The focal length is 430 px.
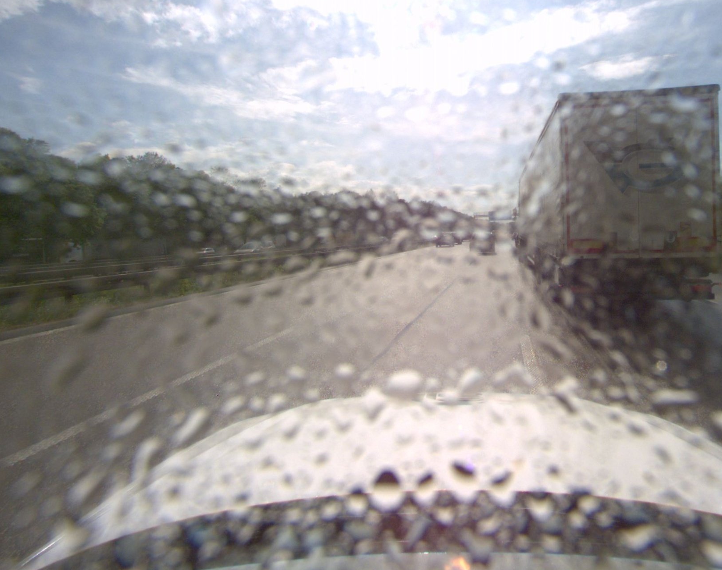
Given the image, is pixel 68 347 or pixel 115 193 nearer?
pixel 68 347

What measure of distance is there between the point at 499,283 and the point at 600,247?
5.64 metres

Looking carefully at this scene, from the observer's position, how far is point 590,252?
21.3ft

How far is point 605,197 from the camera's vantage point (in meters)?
6.35

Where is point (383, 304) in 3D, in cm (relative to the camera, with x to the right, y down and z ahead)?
(55, 40, 937)

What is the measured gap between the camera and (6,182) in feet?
126

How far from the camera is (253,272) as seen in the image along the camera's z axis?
1605 cm

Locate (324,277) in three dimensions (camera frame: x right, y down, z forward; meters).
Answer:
(-1.13, -0.29, 15.90)

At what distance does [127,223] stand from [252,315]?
165ft

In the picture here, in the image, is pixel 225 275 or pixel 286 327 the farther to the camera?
pixel 225 275

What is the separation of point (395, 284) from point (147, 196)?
46.9 metres

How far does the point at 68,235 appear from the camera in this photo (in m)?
45.9

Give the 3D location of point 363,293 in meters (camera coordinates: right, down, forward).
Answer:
(0.15, 0.20, 11.47)

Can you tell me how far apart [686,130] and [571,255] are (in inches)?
106

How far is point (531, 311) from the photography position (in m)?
7.68

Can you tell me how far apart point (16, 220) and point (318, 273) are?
3385 cm

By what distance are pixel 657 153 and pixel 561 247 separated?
7.03ft

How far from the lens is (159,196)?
5747 cm

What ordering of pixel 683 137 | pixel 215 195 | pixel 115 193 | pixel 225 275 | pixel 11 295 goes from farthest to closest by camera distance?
pixel 215 195, pixel 115 193, pixel 225 275, pixel 11 295, pixel 683 137

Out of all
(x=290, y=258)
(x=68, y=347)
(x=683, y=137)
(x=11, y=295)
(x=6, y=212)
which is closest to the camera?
(x=683, y=137)

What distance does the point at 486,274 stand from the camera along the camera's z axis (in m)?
15.2

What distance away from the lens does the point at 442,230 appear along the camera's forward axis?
1795 inches
